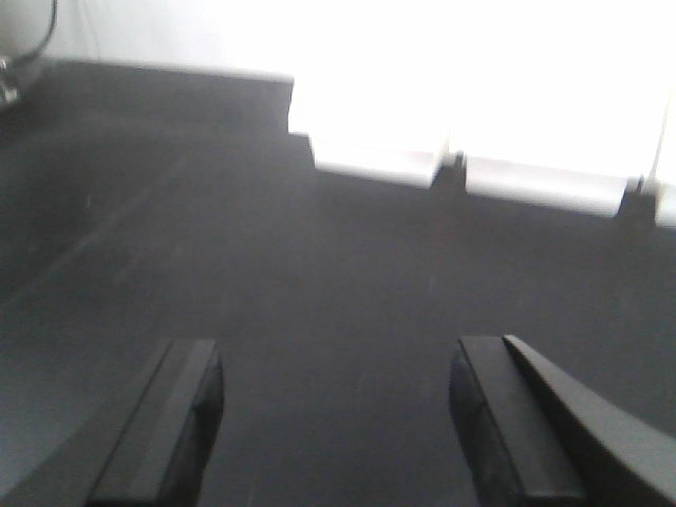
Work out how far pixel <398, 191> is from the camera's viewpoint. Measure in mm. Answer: Approximately 491 mm.
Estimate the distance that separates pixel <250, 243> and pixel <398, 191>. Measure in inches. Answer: Approximately 5.8 in.
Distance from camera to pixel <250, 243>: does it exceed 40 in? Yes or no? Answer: No.
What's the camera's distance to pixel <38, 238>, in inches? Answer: Approximately 19.1 in.
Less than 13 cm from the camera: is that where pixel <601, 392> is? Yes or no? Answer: No.
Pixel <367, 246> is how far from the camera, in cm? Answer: Approximately 43.3 cm.
